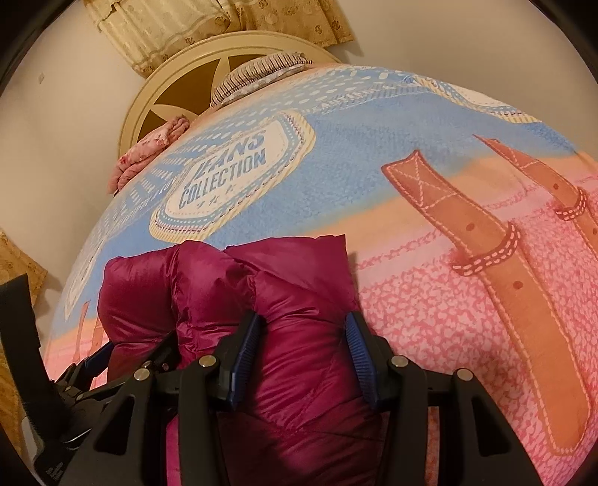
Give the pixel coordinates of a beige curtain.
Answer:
(168, 26)

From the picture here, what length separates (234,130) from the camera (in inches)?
19.76

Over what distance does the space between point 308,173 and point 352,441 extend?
23.8cm

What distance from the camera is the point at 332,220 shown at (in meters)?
0.185

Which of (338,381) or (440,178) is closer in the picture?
(338,381)

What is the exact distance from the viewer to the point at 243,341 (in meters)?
0.089

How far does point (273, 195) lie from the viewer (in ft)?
0.787

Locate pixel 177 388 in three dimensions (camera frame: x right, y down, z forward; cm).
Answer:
(-4.5, 4.7, 6.4)

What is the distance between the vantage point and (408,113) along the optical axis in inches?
9.83

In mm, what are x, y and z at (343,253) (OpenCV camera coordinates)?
(26, -3, 141)

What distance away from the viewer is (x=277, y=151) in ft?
0.993

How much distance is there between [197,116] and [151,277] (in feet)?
5.238

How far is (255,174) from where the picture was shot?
11.22 inches

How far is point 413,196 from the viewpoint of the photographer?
0.162 metres

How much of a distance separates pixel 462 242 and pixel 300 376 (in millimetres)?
126

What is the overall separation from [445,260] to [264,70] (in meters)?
1.322

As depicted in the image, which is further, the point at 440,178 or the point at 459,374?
the point at 440,178

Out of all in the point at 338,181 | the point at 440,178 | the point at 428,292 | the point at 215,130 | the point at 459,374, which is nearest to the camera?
the point at 459,374
